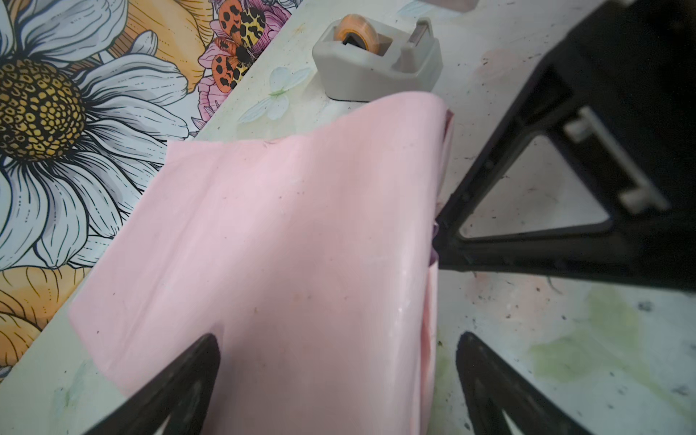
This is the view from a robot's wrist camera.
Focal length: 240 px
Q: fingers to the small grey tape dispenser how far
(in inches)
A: 8.4 inches.
